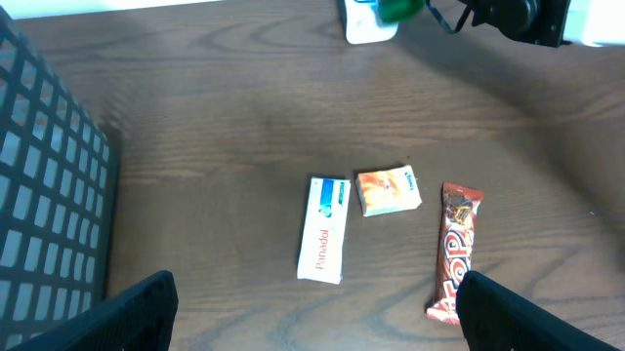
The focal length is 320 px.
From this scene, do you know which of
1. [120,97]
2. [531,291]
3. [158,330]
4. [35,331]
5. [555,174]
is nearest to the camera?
[158,330]

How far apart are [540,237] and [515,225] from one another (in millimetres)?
34

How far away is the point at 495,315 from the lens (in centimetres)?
7.5

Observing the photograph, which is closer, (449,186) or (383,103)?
(449,186)

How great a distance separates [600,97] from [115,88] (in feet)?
2.506

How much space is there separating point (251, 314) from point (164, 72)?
390mm

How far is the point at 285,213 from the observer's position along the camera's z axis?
417 millimetres

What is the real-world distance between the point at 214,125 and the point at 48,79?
0.200 m

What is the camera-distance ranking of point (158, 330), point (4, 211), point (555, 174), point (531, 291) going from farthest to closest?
1. point (555, 174)
2. point (531, 291)
3. point (4, 211)
4. point (158, 330)

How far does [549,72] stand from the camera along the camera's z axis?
0.516 meters

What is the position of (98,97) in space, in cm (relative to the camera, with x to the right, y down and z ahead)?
(-33.3, -12.0, 48.3)

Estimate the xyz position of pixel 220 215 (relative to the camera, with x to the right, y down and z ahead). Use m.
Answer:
(-0.123, 0.052, 0.413)

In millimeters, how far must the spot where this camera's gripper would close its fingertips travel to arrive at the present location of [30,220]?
279

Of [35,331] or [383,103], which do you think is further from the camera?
[383,103]

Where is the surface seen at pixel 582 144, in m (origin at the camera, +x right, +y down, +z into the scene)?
(0.396, -0.046, 0.464)

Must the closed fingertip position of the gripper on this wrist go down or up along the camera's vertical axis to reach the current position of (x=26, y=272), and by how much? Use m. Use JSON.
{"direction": "down", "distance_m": 0.042}

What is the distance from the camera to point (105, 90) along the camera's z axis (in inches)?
19.23

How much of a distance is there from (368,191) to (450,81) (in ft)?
0.822

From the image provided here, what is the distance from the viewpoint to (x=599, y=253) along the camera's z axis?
0.404m

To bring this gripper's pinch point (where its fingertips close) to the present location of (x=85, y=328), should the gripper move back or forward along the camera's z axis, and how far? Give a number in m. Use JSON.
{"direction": "back", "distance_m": 0.034}

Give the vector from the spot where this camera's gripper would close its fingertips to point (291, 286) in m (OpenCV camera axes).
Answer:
(-0.027, 0.099, 0.286)

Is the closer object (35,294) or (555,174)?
(35,294)

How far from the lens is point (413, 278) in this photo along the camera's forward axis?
15.26 inches

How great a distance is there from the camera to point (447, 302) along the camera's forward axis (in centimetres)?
35.8

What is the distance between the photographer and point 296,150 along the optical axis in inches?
17.82

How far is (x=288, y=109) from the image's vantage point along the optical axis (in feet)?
1.572

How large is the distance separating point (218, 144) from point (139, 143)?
11.4cm
